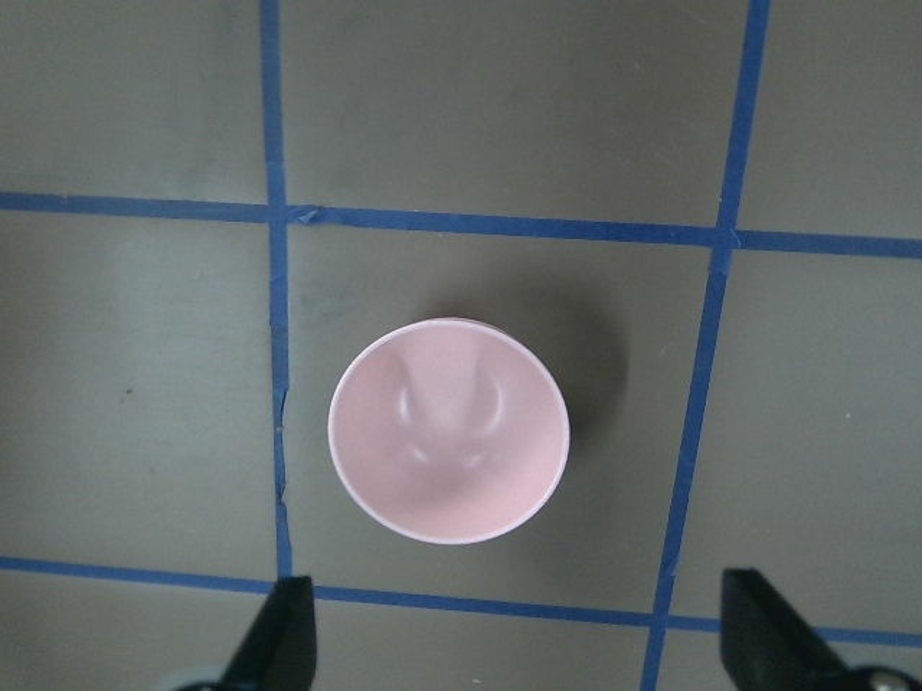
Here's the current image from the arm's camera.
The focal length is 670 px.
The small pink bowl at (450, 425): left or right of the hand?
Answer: left
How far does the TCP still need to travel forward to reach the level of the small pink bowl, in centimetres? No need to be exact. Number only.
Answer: 22
